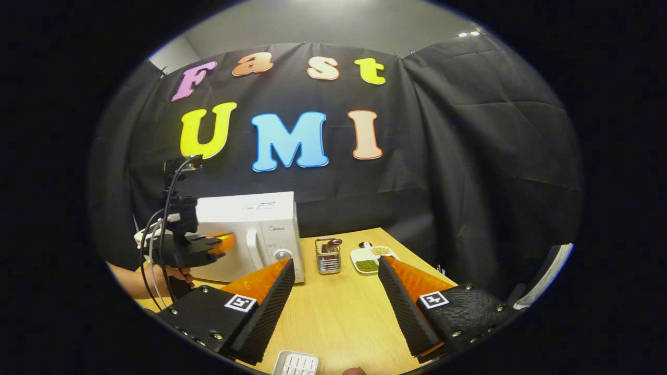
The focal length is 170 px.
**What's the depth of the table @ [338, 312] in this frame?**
~28.8 centimeters.

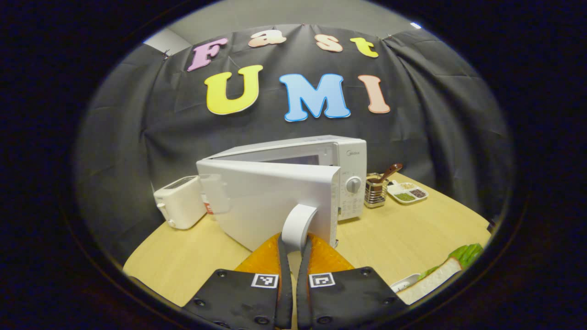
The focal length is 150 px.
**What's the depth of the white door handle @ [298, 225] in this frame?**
~11.8 centimeters.

